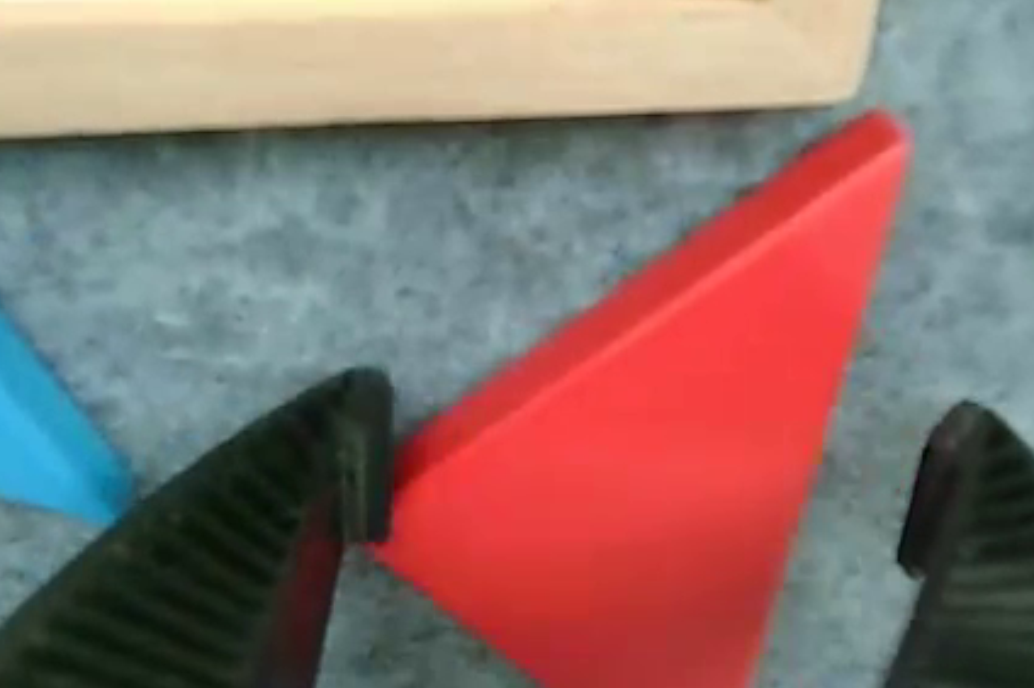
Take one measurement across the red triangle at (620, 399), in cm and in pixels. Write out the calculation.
Physical size ≈ 3.3 cm
Opposite edges: (506, 365), (818, 458)
Size in pixels = √((818 - 506)² + (458 - 365)²) = 326 px
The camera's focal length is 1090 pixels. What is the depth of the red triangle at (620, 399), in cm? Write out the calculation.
Depth = focal length · physical size / size in pixels = 1090 · 3.3 / 326 = 11.0 cm
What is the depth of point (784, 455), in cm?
11.2
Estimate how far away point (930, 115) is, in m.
0.106
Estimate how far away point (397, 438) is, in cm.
11.9
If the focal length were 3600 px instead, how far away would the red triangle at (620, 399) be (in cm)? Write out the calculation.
Depth = focal length · physical size / size in pixels = 3600 · 3.3 / 326 = 36.4 cm
